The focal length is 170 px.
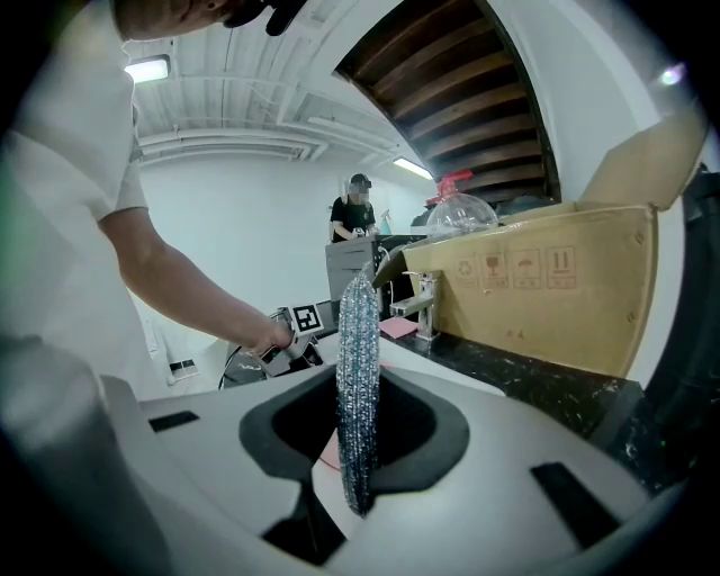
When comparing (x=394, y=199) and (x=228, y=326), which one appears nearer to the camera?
(x=228, y=326)

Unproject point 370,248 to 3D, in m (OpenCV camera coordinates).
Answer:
(0.047, -0.169, 0.785)

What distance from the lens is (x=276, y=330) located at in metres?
0.298

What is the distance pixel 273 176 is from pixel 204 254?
53.20 inches

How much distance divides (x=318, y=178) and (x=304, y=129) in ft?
2.425

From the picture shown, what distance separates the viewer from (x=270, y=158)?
186.2 centimetres

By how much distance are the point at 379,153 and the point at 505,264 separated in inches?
116.72

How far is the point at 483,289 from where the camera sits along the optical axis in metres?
0.309

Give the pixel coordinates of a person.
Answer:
(357, 215)

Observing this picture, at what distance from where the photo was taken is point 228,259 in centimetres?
173.4

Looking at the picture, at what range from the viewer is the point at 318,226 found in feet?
7.767

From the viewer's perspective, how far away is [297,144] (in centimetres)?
178.1

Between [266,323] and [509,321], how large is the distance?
47.9 centimetres

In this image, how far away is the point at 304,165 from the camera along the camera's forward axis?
84.57 inches

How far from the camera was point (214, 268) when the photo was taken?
1.638m

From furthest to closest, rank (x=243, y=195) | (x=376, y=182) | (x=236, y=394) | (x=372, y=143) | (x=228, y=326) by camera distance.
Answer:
(x=376, y=182)
(x=372, y=143)
(x=243, y=195)
(x=228, y=326)
(x=236, y=394)

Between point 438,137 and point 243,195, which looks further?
point 243,195

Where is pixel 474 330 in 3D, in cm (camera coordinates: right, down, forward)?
(26.8, 10.9, 35.1)

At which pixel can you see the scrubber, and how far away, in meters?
[358,388], 0.076 meters
